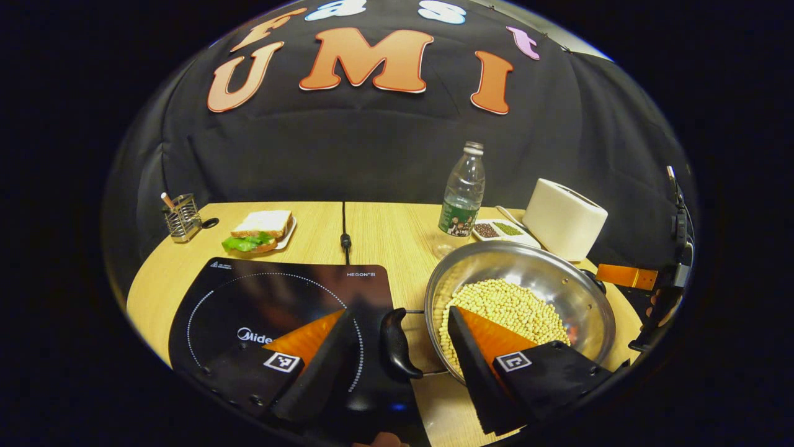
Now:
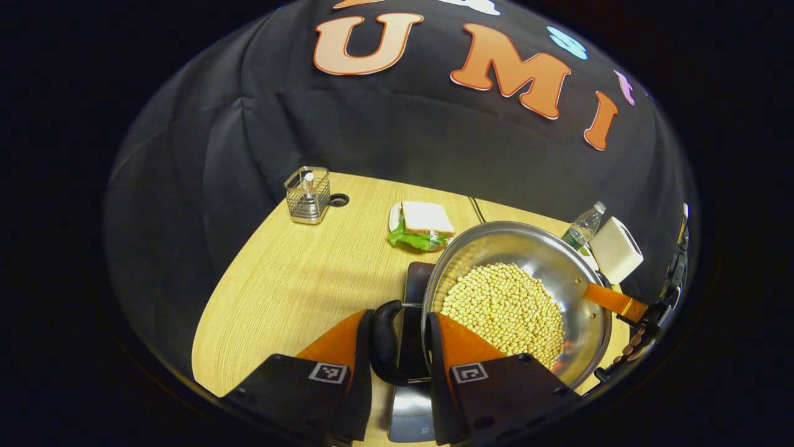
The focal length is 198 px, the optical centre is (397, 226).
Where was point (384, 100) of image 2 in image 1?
[252, 125]
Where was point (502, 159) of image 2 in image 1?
[371, 153]
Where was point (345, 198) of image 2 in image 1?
[216, 221]
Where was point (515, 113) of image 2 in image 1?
[373, 99]
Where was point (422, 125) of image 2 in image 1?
[282, 139]
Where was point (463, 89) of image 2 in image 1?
[315, 93]
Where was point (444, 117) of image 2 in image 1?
[299, 125]
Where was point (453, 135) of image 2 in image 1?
[310, 141]
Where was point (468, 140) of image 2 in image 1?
[327, 142]
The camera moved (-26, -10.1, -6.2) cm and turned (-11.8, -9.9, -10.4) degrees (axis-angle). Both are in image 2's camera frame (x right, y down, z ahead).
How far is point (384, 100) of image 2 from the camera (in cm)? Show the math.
Match in image 1: (252, 125)
Lens distortion: too large to triangulate
Estimated depth: about 44.5 cm
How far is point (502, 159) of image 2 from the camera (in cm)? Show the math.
Match in image 1: (371, 153)
Lens distortion: too large to triangulate
Estimated depth: about 52.0 cm
